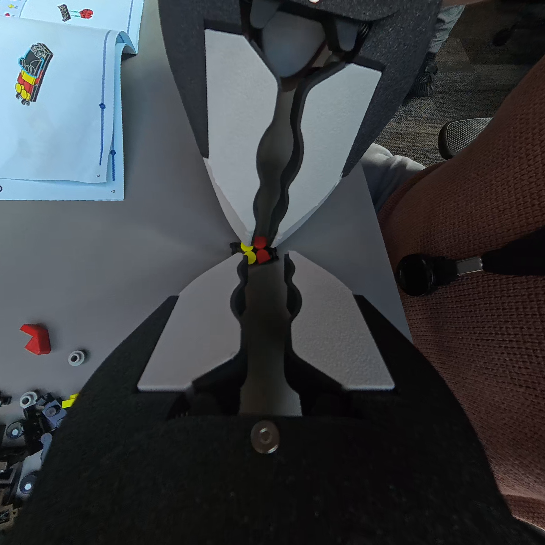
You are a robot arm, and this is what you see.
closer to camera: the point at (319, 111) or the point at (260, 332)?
The point at (319, 111)
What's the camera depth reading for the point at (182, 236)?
15.5cm
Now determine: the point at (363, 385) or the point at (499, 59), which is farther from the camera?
The point at (499, 59)
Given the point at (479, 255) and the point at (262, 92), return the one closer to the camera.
The point at (262, 92)
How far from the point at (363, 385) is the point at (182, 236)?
13.5cm
